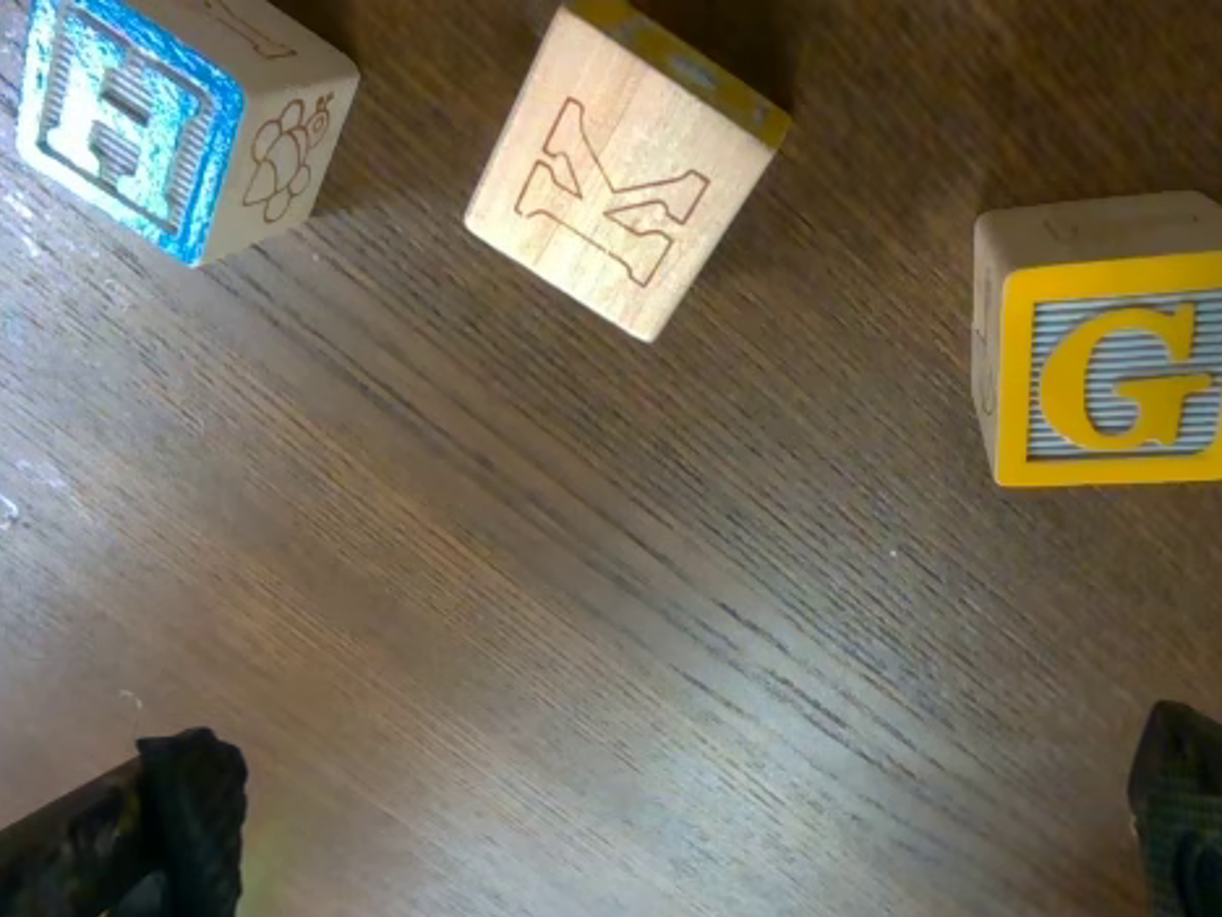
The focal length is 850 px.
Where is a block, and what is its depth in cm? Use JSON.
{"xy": [641, 139], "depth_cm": 10.4}
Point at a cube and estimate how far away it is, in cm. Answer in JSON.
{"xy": [1126, 286], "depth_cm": 10.0}
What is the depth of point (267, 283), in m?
0.157
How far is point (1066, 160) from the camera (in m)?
0.121
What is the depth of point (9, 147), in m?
0.154
